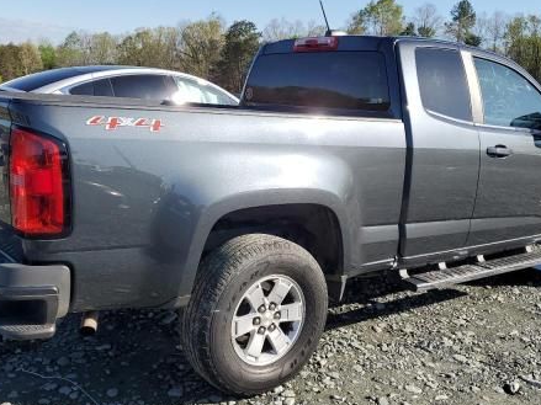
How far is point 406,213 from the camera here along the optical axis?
385 centimetres

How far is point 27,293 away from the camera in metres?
2.64

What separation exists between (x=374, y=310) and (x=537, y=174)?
5.42ft

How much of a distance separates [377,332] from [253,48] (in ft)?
222

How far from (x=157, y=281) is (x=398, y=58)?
2.15 metres

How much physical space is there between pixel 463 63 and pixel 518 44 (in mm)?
63465

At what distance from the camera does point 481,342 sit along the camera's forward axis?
419 cm

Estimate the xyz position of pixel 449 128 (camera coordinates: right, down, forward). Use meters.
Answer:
(1.19, -0.49, 4.06)

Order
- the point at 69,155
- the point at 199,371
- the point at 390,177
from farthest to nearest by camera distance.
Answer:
the point at 390,177 → the point at 199,371 → the point at 69,155

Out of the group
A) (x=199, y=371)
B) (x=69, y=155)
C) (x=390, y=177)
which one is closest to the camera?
(x=69, y=155)

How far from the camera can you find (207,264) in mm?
3120

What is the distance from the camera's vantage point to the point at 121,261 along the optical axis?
285cm

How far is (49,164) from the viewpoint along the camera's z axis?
2.63m

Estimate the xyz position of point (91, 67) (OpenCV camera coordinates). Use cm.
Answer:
(-227, -172, 784)

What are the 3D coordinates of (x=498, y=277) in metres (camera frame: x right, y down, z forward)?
(2.17, 0.72, 5.76)

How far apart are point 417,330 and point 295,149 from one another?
1856mm

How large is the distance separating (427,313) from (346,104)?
177cm

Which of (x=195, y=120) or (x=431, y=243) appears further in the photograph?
(x=431, y=243)

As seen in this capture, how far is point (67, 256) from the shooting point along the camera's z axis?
8.95 feet

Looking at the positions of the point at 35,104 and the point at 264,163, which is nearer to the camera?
the point at 35,104

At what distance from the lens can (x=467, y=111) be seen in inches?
169

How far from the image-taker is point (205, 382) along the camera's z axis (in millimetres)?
3480

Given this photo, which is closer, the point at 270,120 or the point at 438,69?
the point at 270,120
